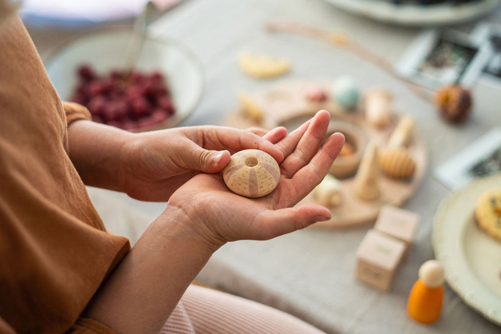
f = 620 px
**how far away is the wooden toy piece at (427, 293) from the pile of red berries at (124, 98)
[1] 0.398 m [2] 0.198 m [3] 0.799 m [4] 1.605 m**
[1]

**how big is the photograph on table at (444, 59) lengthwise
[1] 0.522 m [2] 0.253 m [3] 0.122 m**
[3]

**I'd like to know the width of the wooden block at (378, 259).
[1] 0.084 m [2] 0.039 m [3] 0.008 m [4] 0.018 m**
[2]

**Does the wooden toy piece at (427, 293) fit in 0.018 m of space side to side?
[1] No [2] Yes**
[1]

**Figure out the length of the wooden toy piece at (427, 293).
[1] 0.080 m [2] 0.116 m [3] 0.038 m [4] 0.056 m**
[4]

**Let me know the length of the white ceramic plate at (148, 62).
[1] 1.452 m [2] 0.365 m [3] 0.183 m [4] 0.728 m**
[3]

